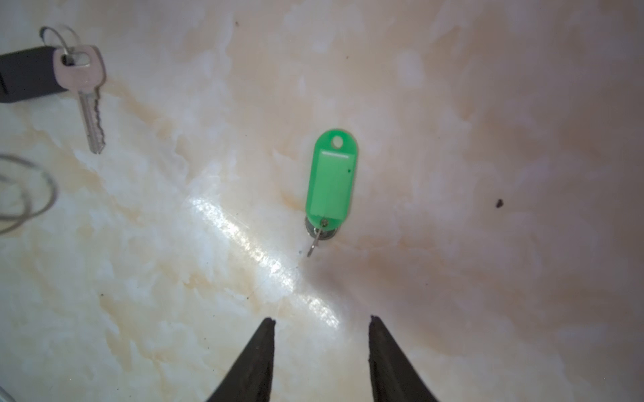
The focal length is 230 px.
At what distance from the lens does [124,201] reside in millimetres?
132

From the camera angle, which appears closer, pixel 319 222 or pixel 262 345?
pixel 262 345

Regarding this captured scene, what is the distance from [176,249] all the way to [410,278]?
0.439ft

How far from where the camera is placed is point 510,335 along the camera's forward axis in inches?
4.72

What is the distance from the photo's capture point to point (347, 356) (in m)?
0.130

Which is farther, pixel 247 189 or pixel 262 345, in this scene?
pixel 247 189

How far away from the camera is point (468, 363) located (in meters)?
0.124

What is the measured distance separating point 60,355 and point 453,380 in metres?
0.249

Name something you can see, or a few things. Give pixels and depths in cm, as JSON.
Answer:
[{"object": "green tag", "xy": [331, 178], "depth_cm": 11.6}, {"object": "black-tagged key", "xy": [89, 90], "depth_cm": 12.4}]

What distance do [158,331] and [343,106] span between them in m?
0.167

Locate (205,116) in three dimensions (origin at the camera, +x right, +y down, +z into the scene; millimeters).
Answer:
(-62, -43, 121)

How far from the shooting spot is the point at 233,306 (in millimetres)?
133

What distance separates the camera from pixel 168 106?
123 millimetres

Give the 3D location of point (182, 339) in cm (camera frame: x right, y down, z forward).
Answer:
(-8.5, 8.0, 13.9)

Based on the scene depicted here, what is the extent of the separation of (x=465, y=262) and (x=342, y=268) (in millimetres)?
64

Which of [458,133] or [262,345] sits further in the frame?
[458,133]

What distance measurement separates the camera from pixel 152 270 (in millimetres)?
135

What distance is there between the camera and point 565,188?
0.358 ft
